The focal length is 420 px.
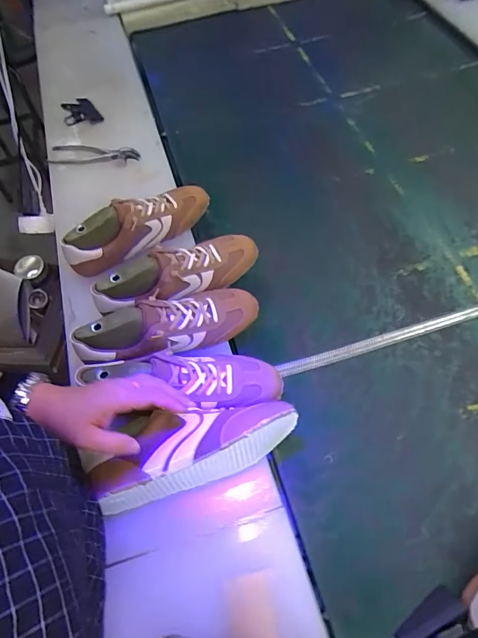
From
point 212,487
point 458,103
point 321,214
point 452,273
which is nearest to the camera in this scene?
point 212,487

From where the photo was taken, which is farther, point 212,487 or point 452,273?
point 452,273

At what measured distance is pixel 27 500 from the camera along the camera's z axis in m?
0.274

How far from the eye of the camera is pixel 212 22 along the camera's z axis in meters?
1.337

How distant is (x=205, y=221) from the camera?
0.862 m

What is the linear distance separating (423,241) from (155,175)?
56.0 cm

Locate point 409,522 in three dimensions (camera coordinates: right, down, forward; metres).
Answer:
(0.227, 0.271, 0.558)

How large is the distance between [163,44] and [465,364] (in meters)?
1.246

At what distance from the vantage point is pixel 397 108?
40.95 inches

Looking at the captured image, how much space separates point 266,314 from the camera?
0.719 metres

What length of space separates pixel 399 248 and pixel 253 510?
53.2cm

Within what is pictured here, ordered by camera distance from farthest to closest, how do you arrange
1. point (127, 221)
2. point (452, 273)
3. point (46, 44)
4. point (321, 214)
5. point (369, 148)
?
point (46, 44), point (369, 148), point (321, 214), point (452, 273), point (127, 221)

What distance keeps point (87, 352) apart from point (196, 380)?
16.6 centimetres

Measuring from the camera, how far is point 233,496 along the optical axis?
20.97 inches

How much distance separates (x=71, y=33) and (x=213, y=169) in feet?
2.366

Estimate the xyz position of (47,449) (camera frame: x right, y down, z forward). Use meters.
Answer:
(-0.156, 0.106, 0.343)

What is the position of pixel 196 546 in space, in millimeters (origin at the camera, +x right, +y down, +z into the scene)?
(-51, 277, 510)

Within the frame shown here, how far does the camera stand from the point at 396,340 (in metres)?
0.695

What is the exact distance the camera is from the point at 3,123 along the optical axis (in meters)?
2.089

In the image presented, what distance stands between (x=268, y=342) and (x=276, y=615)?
0.370m

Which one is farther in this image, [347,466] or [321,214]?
[321,214]

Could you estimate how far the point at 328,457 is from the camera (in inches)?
23.70
